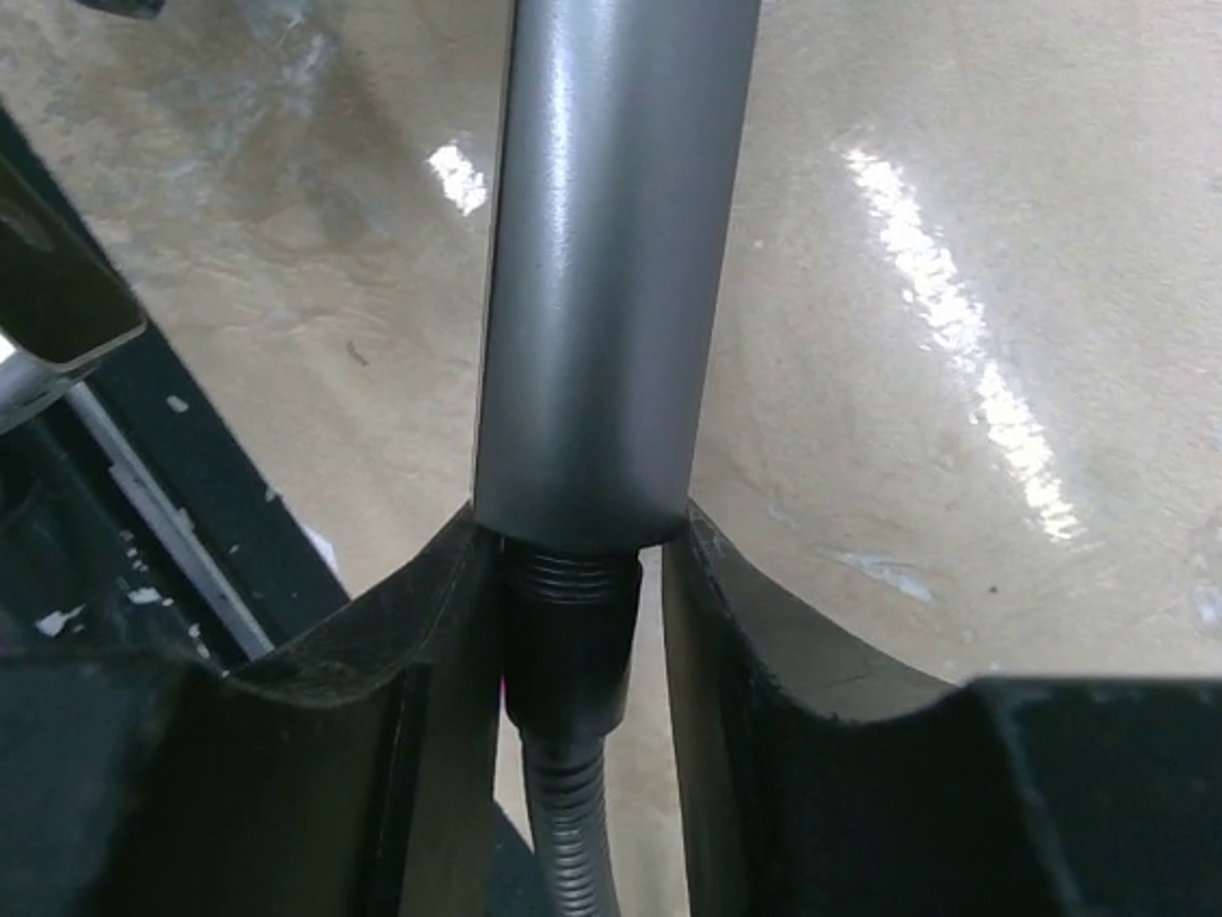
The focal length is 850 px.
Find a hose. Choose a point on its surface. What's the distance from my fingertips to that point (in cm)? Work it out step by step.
Where the fingertips would meet: at (586, 514), depth ~ 14.9 cm
Hose: at (565, 792), depth ~ 13.0 cm
Forward = object depth - fingertip depth = 13.0 - 14.9 = -1.9 cm
Right of the fingertips ~ -0.3 cm
Down from the fingertips ~ 4.0 cm
Straight-line distance = sqrt(forward**2 + right**2 + down**2) = sqrt((-1.9)**2 + (-0.3)**2 + 4.0**2) = 4.4 cm
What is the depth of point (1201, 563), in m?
0.184
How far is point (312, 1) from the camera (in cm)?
17.9
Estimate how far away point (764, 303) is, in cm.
18.3
